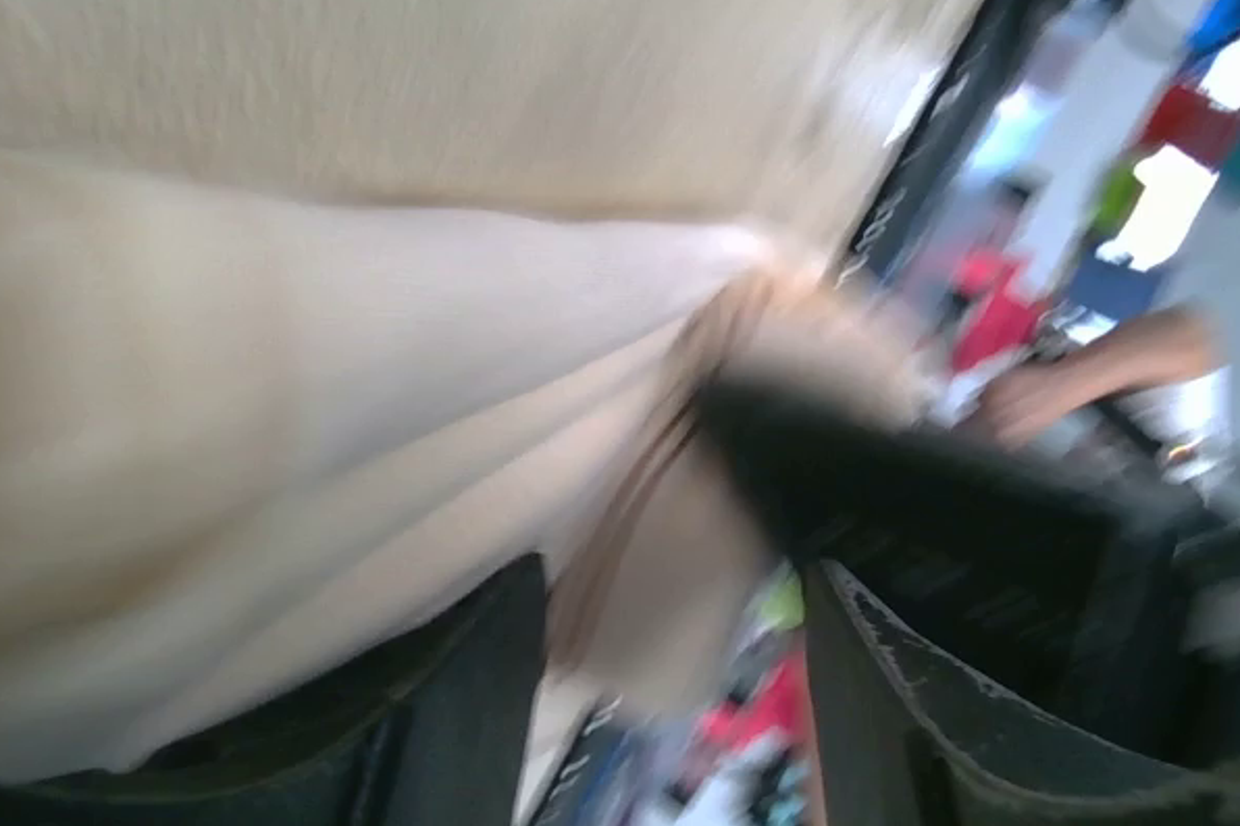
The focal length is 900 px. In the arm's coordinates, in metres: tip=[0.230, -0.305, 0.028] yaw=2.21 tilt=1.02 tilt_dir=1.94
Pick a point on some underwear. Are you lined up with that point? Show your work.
Underwear: pixel (134, 440)
Spot straight below the gripper: (569, 508)
Offset right in the picture ~ -0.037 m
Offset up in the picture ~ 0.083 m
Picture right, in the arm's axes = (cos(yaw), sin(yaw)) = (cos(2.21), sin(2.21)) = (-0.597, 0.803)
Picture up, in the arm's axes = (-sin(yaw), cos(yaw)) = (-0.803, -0.597)
Move = offset right * picture right + offset up * picture up = -0.037 * (-0.597, 0.803) + 0.083 * (-0.803, -0.597) = (-0.045, -0.079) m
Target = tip + move = (0.230, -0.305) + (-0.045, -0.079) = (0.185, -0.384) m
Length of the move = sqrt((-0.045)**2 + (-0.079)**2) = 0.091 m
Lined up (within 0.02 m)? 0.091 >= 0.02, so no
